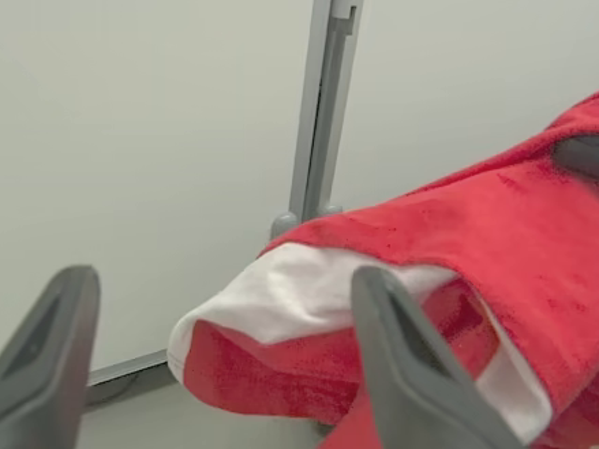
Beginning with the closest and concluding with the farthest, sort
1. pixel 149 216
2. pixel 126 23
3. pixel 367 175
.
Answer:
pixel 126 23
pixel 149 216
pixel 367 175

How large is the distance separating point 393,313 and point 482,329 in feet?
0.27

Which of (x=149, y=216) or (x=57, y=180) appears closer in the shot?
(x=57, y=180)

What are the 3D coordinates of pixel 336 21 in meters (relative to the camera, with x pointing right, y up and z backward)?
(0.044, 0.243, -0.808)

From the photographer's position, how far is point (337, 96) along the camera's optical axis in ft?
2.77

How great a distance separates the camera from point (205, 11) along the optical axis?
693 mm

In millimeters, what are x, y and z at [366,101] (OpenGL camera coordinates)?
(87, 160, -880)

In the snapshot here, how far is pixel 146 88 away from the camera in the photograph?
68.6cm

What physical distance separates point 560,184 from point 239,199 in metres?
0.65

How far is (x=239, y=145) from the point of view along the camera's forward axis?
2.584ft

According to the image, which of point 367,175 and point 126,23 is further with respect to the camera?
point 367,175

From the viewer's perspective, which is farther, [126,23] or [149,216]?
[149,216]

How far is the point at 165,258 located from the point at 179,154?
0.426 feet

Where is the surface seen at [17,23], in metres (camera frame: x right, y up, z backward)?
(-0.253, 0.181, -0.583)

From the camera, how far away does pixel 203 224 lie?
0.80 metres

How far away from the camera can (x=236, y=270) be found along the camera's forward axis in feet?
2.83

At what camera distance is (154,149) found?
0.72 metres

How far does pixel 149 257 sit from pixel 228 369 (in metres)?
0.56

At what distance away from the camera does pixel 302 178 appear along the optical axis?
0.87 m

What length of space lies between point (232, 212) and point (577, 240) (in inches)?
26.04

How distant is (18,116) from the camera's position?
2.018 feet

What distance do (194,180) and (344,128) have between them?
0.22 m

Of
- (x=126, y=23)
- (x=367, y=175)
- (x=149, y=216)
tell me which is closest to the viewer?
(x=126, y=23)
